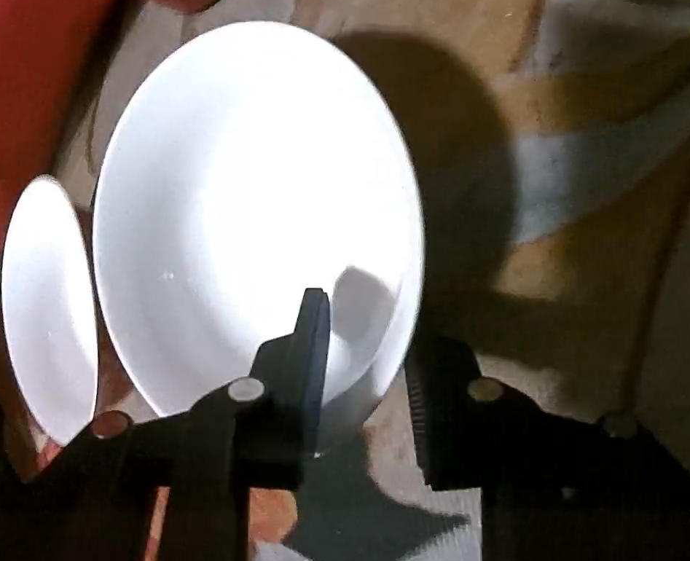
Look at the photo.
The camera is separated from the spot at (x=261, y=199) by 14.0 cm.
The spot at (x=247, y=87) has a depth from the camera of 11.9 cm.
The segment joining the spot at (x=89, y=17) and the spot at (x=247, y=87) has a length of 17.2 cm.
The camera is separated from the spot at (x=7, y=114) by 19.7 cm.
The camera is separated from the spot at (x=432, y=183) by 12.9 cm.
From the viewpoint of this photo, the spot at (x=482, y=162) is 12.0 cm away.
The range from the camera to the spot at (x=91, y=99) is 23.2 cm.
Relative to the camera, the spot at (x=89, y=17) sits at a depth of 19.7 cm.
